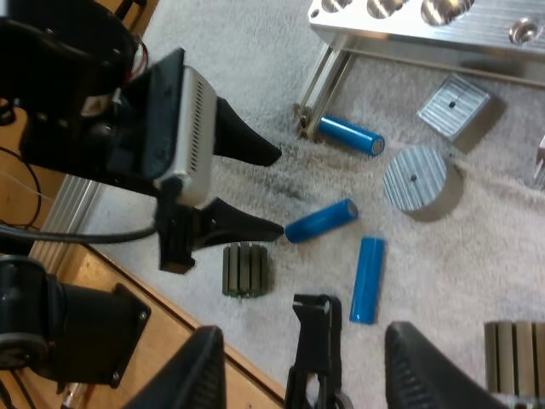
If I'm looking through this camera, how far away is the surface at column 150, row 254?
=> About 596 millimeters
By how much does the camera's distance to the surface at column 257, row 202 exceed its distance to the surface at column 526, row 180?
=> About 157 millimeters
Can you tell if the surface at column 465, row 273 is more than 500 millimeters away from the camera? Write 1 for yes and 0 for no.
=> 0
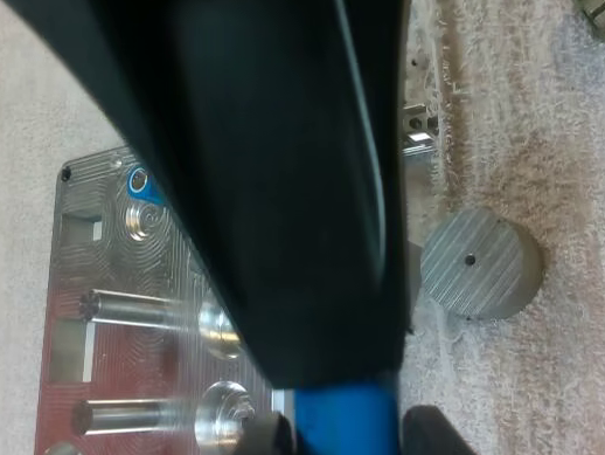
If I'm looking through this camera, how far away is the surface at column 438, row 126?
=> About 374 millimeters
Can you tell if the surface at column 567, row 281 is more than 200 millimeters away from the camera? Write 1 for yes and 0 for no.
=> 1
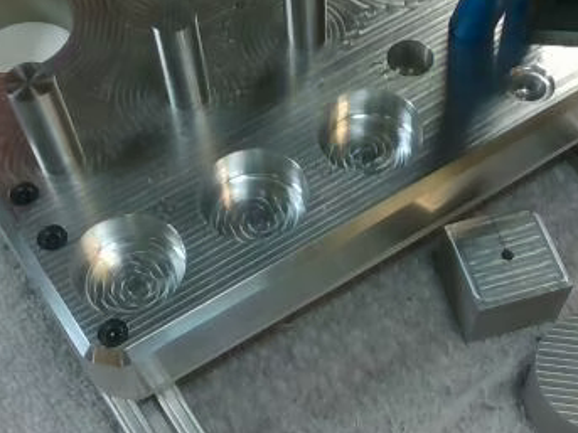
If I'm looking through this camera, how far away is the surface at column 110, row 125?
=> About 398 millimeters
Can you tell if the surface at column 518, row 235 is more than 200 millimeters away from the camera? Write 1 for yes and 0 for no.
=> 1
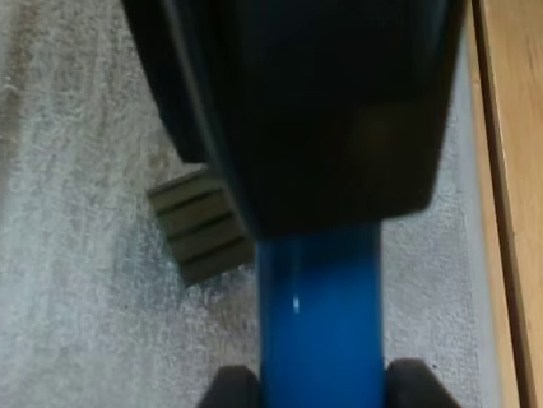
If I'm looking through this camera, how far away is the surface at column 57, row 318?
=> About 303 millimeters
Can you tell if the surface at column 198, row 328 is more than 100 millimeters away from the camera? Write 1 for yes and 0 for no.
=> 1
